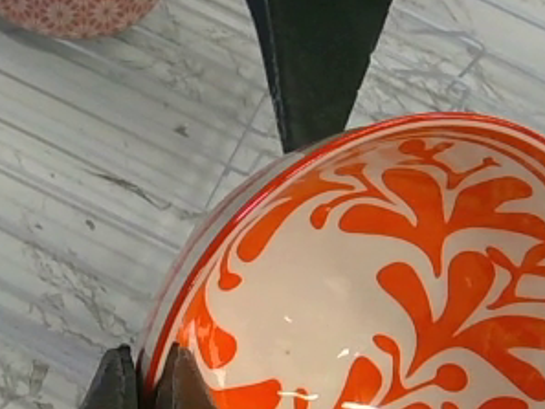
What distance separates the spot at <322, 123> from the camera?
208 mm, roughly.
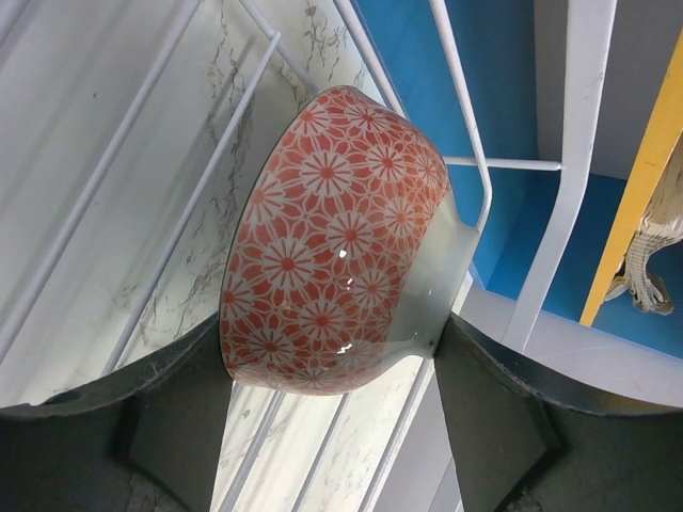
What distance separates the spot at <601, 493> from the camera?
54 mm, roughly.
